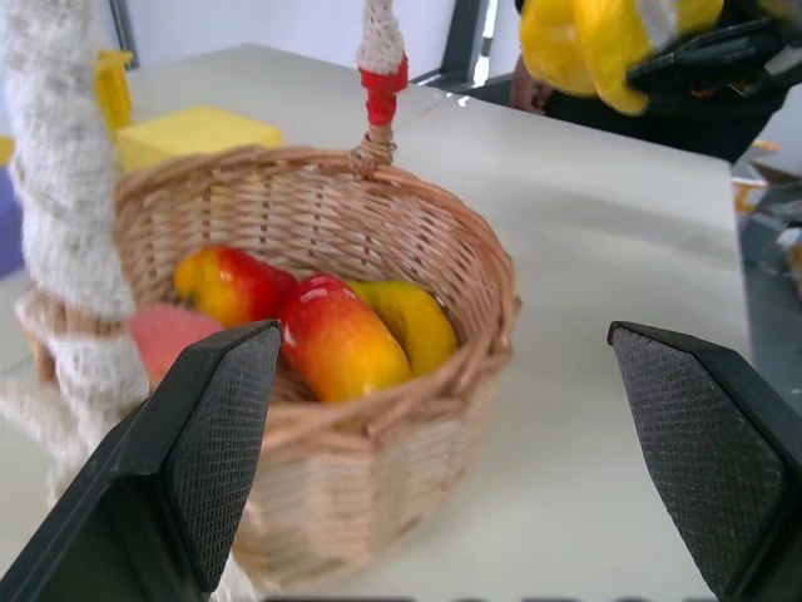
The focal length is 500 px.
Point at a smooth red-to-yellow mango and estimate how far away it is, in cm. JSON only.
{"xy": [341, 348], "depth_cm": 22.0}
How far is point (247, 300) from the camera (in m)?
0.261
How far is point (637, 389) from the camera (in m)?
0.094
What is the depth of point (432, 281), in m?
0.291
